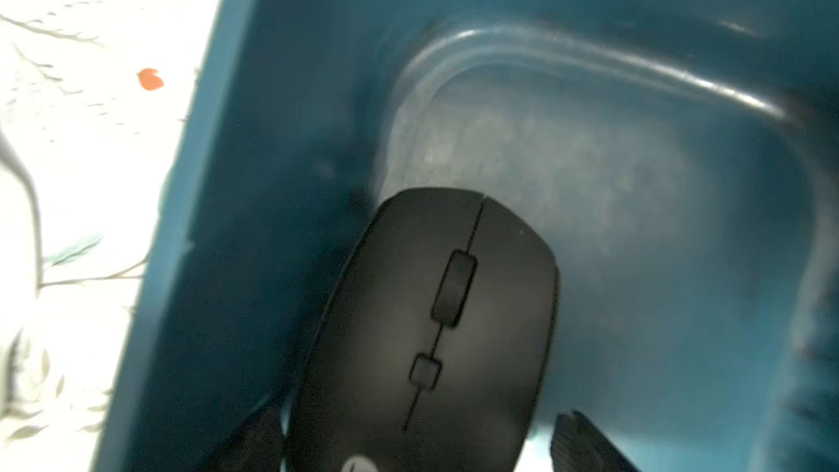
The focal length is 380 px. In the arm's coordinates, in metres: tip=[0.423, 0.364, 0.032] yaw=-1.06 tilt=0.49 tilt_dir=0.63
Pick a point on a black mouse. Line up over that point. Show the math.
Black mouse: pixel (413, 410)
Spot straight below the gripper: (426, 433)
Offset right in the picture ~ -0.002 m
Offset up in the picture ~ 0.009 m
Picture right, in the arm's axes = (cos(yaw), sin(yaw)) = (cos(-1.06), sin(-1.06)) = (0.489, -0.872)
Picture up, in the arm's axes = (-sin(yaw), cos(yaw)) = (0.872, 0.489)
Move = offset right * picture right + offset up * picture up = -0.002 * (0.489, -0.872) + 0.009 * (0.872, 0.489) = (0.007, 0.006) m
Goal = tip + move = (0.423, 0.364) + (0.007, 0.006) = (0.430, 0.370) m
Distance to move = sqrt(0.007**2 + 0.006**2) = 0.009 m
Lined up before moving (within 0.02 m)? 0.009 < 0.02, so yes
